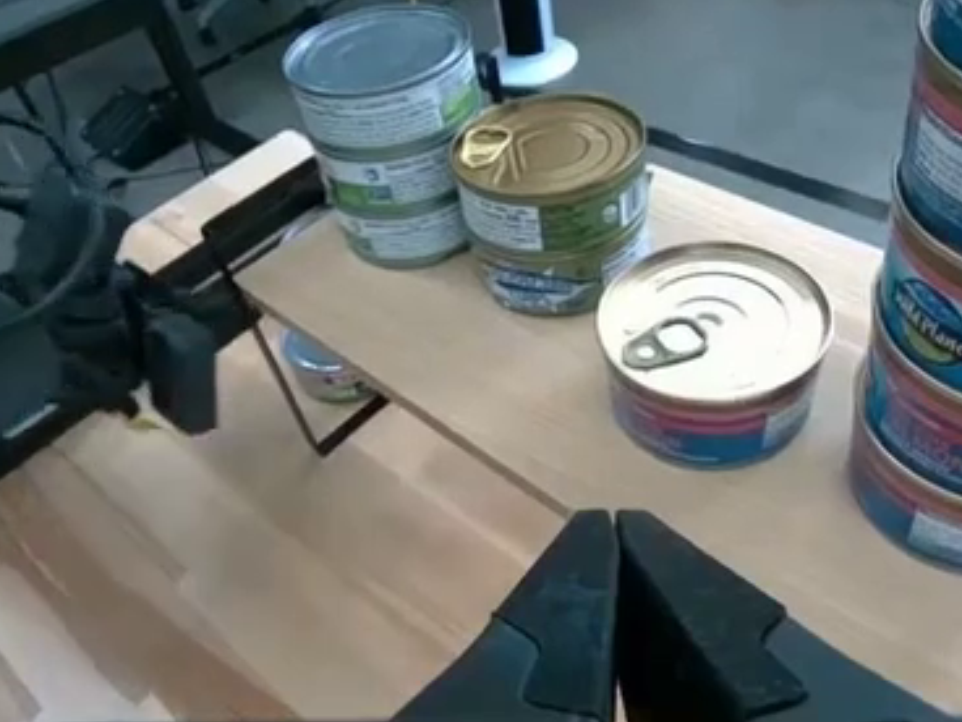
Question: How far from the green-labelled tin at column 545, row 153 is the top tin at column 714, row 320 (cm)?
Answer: About 10.8 centimeters

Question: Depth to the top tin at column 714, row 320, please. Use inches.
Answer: About 12.6 inches

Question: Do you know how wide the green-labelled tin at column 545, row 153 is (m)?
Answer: About 0.079 meters

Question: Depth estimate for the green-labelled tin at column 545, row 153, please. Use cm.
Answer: About 36.3 centimeters

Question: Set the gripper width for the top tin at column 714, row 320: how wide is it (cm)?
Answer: About 8.6 centimeters

